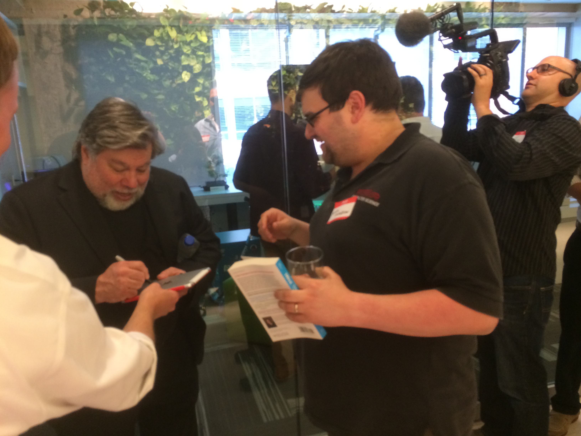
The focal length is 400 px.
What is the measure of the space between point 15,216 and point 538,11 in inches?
118

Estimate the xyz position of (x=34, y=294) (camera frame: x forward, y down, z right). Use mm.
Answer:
(549, 105, -353)

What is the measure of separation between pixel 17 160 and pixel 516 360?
7.64ft

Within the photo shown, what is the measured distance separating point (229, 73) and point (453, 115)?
1.10 m

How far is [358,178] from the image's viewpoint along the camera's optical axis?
103 cm

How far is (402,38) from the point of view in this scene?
1927 millimetres

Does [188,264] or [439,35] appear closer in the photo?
[188,264]

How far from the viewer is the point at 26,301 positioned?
54cm

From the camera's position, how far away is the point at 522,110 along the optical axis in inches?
72.3

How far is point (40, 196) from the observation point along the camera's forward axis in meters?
1.35

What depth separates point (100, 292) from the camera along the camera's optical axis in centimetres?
125

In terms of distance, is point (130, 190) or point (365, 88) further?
point (130, 190)

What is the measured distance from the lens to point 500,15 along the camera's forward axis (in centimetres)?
241

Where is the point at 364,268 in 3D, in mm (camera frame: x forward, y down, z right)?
(970, 123, 180)

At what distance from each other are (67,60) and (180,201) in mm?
862

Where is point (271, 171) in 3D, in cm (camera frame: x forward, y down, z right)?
(212, -25, -10)

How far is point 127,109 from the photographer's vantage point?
142cm

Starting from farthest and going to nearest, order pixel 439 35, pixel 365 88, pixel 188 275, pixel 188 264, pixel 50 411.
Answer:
pixel 439 35, pixel 188 264, pixel 188 275, pixel 365 88, pixel 50 411

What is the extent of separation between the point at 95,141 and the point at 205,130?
748mm

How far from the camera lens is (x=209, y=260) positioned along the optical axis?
1.65 meters

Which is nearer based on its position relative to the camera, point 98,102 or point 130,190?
point 130,190

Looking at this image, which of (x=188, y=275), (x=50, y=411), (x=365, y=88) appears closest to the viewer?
(x=50, y=411)

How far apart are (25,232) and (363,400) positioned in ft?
3.85
